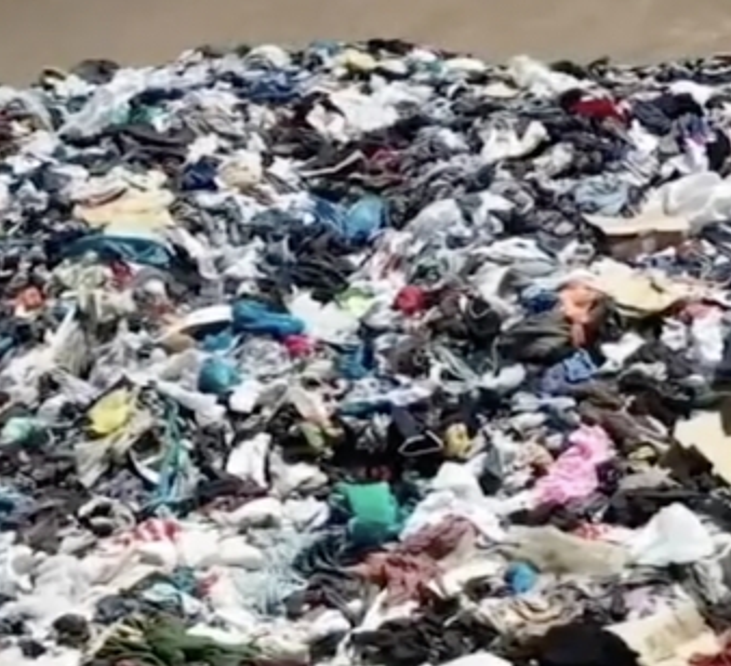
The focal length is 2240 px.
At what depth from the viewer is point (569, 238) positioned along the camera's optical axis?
10648 mm

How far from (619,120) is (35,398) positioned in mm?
3808

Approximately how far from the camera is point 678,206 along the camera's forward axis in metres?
10.6

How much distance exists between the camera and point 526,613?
729cm

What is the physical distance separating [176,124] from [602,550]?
574 centimetres

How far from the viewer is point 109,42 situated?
1330 inches

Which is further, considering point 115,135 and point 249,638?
point 115,135

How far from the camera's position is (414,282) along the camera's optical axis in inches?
411

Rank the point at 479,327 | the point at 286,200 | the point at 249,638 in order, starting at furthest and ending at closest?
1. the point at 286,200
2. the point at 479,327
3. the point at 249,638

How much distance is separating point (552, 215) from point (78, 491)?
310cm

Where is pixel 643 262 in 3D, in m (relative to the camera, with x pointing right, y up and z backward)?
(1.27, 0.32, -10.23)

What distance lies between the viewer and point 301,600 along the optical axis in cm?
786

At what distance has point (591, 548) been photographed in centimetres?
769

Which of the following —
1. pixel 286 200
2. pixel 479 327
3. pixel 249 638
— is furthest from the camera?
pixel 286 200

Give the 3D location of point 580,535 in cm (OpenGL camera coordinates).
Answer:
(76, -72, -794)

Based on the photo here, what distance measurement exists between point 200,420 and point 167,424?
6.1 inches

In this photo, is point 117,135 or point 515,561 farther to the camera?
point 117,135

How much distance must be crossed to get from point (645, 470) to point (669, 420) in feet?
1.27

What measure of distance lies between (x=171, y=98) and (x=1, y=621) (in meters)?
6.08

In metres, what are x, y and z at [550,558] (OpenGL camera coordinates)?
(0.64, -0.78, -7.69)

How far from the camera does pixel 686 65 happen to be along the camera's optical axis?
1510cm

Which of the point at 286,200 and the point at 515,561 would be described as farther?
the point at 286,200

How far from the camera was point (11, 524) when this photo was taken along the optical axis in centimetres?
872
